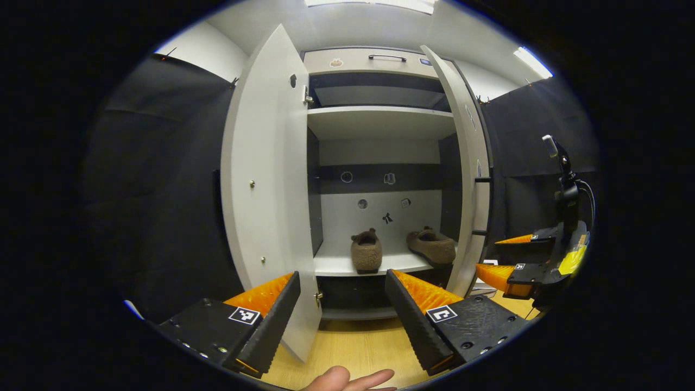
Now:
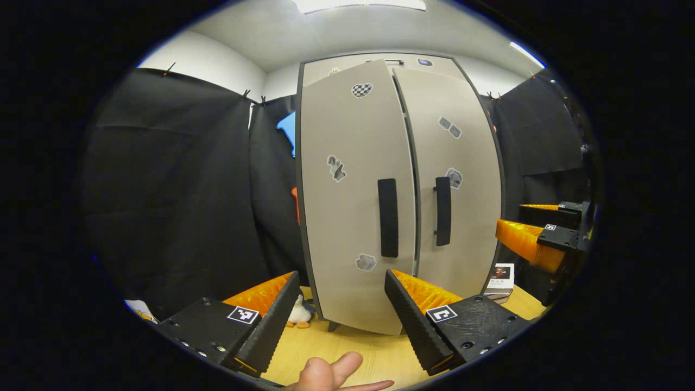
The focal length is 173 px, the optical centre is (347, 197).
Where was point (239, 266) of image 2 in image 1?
[216, 261]
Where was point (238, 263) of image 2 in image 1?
[214, 258]
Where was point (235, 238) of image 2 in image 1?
[211, 231]
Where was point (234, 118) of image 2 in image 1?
[220, 105]
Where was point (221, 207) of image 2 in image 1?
[198, 197]
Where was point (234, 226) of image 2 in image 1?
[210, 218]
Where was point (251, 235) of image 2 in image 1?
hidden
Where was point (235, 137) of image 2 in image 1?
[217, 125]
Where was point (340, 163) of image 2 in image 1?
moved
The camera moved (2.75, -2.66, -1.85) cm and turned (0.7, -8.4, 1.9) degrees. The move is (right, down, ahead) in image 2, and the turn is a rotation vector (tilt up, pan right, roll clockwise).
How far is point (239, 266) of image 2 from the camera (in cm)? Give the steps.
Match in image 1: (216, 261)
Lens distortion: too large to triangulate
Depth ~ 69.0 cm
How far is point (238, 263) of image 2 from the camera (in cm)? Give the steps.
Match in image 1: (214, 258)
Lens distortion: too large to triangulate
Depth ~ 69.0 cm
